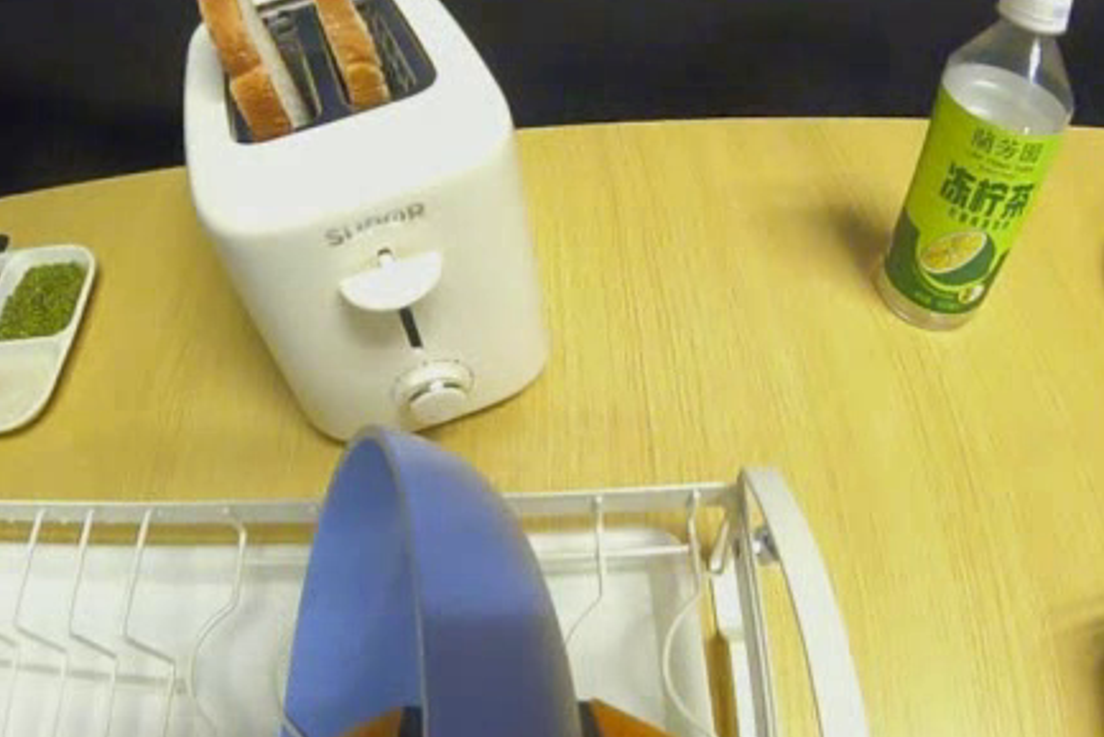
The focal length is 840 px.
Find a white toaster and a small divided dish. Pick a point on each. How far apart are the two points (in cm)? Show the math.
White toaster: pixel (363, 212), depth ≈ 27.8 cm
Small divided dish: pixel (1, 378), depth ≈ 42.3 cm
Difference in the image plane ≈ 25.3 cm
Depth difference = 42.3 - 27.8 = 14.5 cm
Straight-line distance = sqrt(difference in the image plane^2 + depth difference^2) = sqrt(25.3^2 + 14.5^2) = 29.2 cm
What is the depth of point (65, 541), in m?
0.358
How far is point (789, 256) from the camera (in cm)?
46.0
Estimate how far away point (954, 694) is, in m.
0.295
